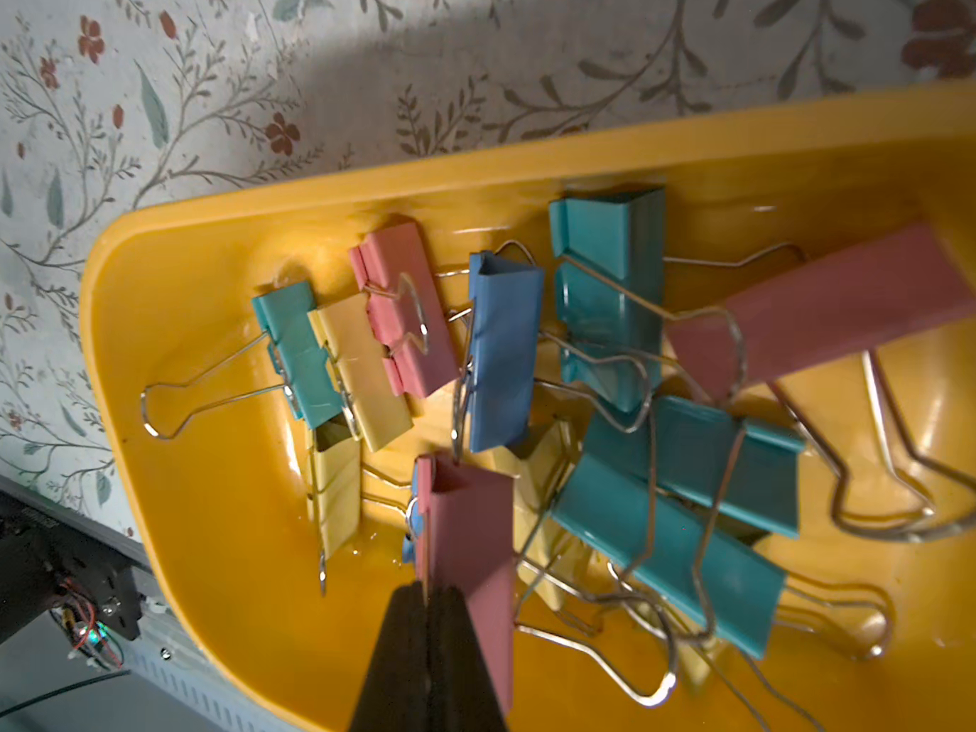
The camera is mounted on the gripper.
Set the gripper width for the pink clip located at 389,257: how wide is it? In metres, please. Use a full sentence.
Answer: From the image, the width of the pink clip located at 389,257 is estimated at 0.024 metres.
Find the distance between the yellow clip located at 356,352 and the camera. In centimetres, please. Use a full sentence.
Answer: From the viewpoint of this photo, the yellow clip located at 356,352 is 16.4 centimetres away.
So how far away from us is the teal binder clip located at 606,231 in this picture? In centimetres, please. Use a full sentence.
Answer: The teal binder clip located at 606,231 is at a depth of 11.7 centimetres.
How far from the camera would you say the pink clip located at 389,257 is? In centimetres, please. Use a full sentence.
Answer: The depth of the pink clip located at 389,257 is 14.6 centimetres.
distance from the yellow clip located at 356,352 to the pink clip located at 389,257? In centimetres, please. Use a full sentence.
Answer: The distance separating the yellow clip located at 356,352 and the pink clip located at 389,257 is roughly 3.5 centimetres.
